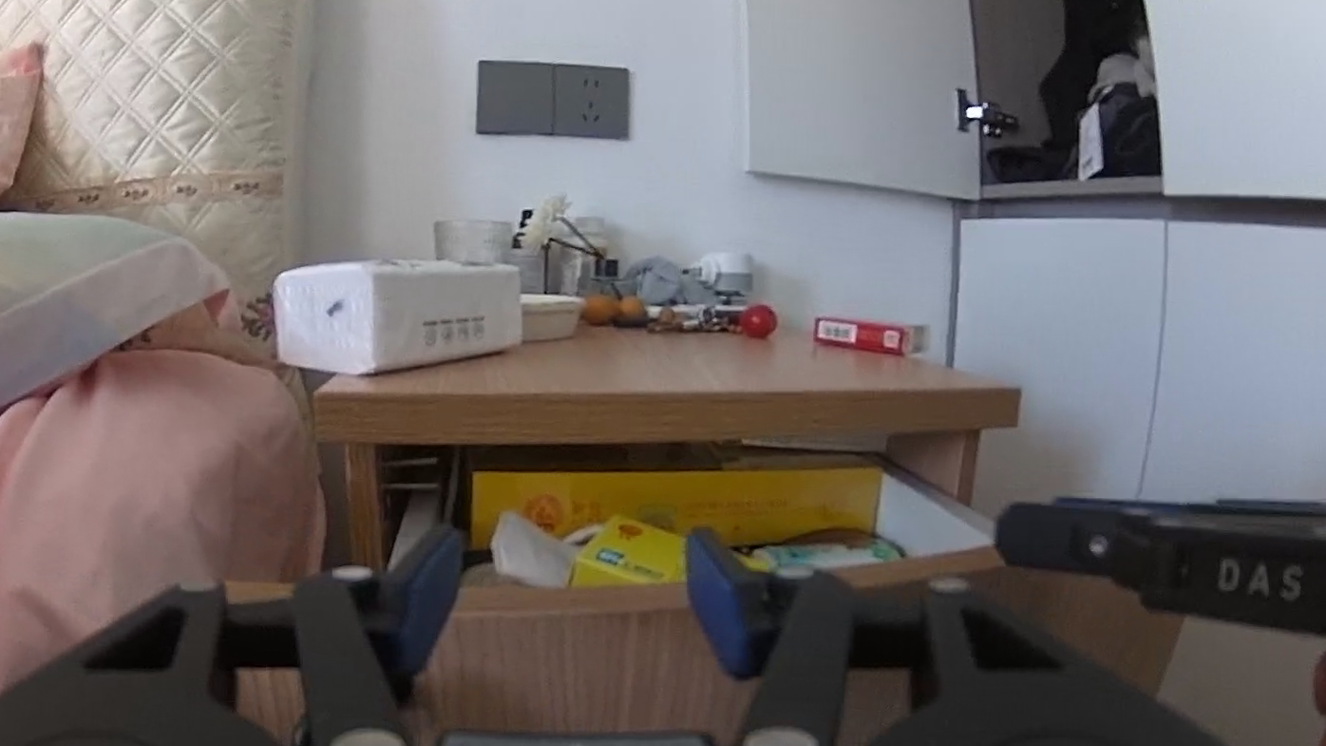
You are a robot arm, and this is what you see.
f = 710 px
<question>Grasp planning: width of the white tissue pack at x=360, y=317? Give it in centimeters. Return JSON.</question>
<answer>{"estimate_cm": 5.7}</answer>
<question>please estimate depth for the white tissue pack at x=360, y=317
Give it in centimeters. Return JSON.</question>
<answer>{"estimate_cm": 35.2}</answer>
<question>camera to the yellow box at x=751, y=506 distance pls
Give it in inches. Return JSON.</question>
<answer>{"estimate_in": 16.4}</answer>
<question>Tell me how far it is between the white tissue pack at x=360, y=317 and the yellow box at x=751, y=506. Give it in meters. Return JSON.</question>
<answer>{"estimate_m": 0.254}</answer>
